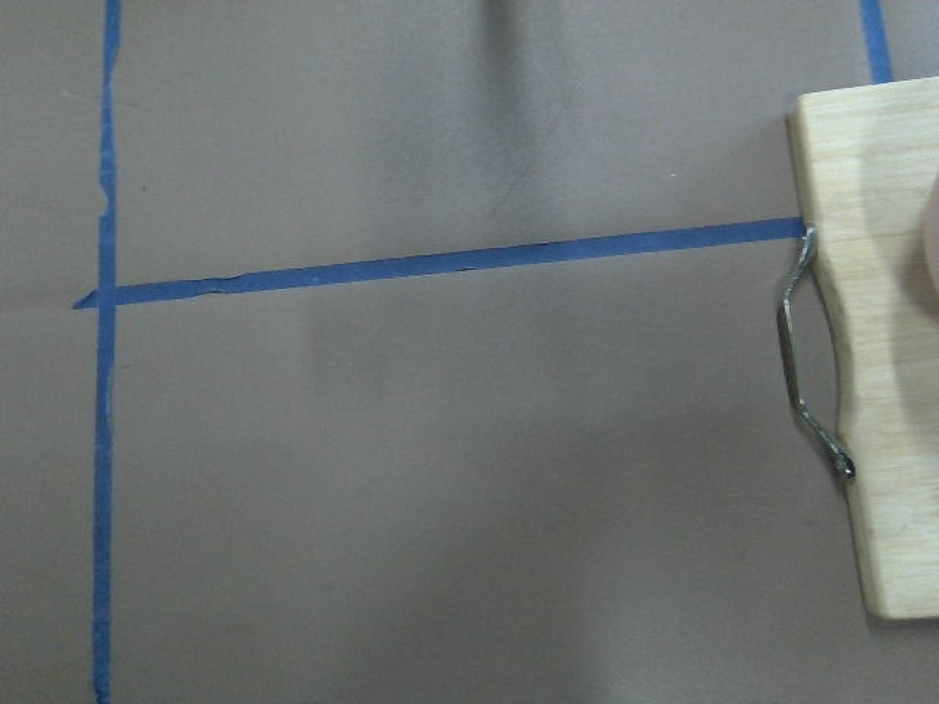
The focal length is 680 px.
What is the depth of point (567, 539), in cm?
32.1
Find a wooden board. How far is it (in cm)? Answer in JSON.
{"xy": [866, 143], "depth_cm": 31.3}
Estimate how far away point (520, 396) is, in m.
0.33
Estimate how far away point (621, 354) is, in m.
0.33
